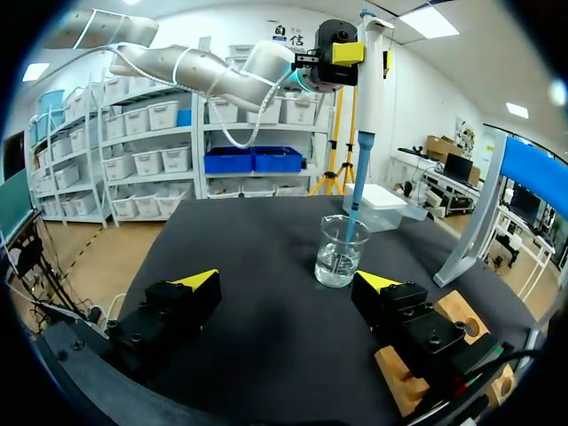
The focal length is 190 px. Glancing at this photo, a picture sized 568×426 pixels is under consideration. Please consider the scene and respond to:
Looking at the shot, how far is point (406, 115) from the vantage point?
2.18m

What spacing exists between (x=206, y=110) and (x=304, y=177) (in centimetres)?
131.2

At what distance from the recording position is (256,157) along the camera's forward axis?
150.1cm

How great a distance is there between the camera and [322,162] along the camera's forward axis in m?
1.96

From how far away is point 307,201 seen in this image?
49.4cm

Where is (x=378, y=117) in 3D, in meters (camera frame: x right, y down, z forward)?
(0.086, -0.086, 0.149)

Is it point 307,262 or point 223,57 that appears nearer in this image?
point 307,262

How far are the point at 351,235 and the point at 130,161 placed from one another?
216.6 centimetres

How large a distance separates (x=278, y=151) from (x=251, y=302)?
191.9 cm

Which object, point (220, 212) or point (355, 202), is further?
point (220, 212)

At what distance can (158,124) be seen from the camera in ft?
3.95

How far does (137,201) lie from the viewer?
1.41 m

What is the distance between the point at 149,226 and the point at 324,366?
209.8 centimetres

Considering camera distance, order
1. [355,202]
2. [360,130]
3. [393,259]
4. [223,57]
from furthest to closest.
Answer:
1. [223,57]
2. [393,259]
3. [355,202]
4. [360,130]

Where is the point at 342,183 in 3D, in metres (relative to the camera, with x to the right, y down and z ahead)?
(0.693, -0.314, 2.316)

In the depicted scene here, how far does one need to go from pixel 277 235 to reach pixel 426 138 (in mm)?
3393

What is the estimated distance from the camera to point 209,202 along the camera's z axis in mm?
459

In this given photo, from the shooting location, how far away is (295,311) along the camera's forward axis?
199 mm

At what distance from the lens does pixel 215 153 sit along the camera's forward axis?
1721mm

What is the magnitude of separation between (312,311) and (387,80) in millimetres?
2913

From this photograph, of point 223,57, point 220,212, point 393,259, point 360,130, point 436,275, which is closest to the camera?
point 360,130

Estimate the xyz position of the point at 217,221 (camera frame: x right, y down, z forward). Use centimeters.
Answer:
(-14.9, 2.9, 37.9)

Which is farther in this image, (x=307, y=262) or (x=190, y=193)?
(x=190, y=193)
